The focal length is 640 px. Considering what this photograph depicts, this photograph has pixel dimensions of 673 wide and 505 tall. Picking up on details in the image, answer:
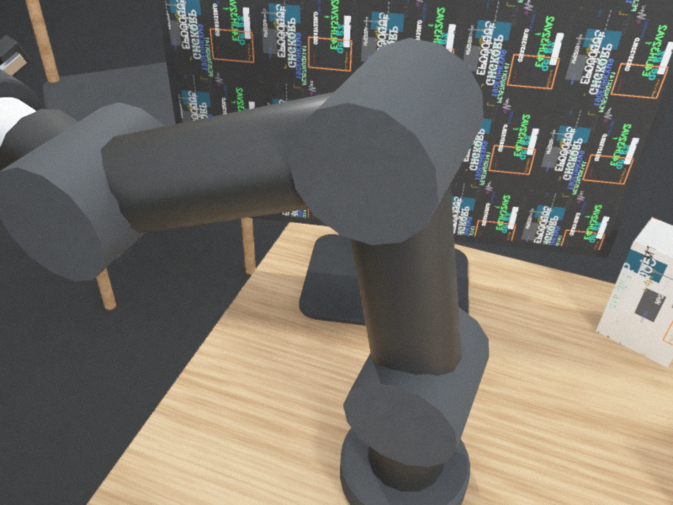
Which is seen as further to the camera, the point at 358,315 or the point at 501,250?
the point at 501,250

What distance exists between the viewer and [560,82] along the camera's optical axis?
661 millimetres

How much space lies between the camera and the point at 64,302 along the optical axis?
66.21 inches

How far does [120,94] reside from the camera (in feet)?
5.233

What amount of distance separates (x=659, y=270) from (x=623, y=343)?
0.123 meters

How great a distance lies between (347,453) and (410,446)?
12.4 cm

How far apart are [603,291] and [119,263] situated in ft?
4.409

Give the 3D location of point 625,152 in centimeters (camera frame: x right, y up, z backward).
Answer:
(31.5, 10.9, -70.0)

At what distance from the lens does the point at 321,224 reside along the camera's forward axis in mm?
824

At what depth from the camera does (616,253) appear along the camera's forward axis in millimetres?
1901

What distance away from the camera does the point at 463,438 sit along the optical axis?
694mm

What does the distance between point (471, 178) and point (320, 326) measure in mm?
262

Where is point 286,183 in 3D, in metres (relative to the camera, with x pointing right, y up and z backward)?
(-0.033, 0.045, -0.418)

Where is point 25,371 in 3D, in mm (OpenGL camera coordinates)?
(-728, -279, -1506)

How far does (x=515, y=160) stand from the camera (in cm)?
72.5

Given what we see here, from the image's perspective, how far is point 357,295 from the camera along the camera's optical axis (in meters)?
0.846

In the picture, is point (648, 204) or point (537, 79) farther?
point (648, 204)

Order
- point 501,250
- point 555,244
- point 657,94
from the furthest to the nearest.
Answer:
1. point 501,250
2. point 555,244
3. point 657,94

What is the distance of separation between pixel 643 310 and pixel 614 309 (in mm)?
34

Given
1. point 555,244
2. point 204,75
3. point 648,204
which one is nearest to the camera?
point 204,75

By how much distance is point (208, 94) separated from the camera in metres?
0.728

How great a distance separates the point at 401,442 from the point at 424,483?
0.097 meters
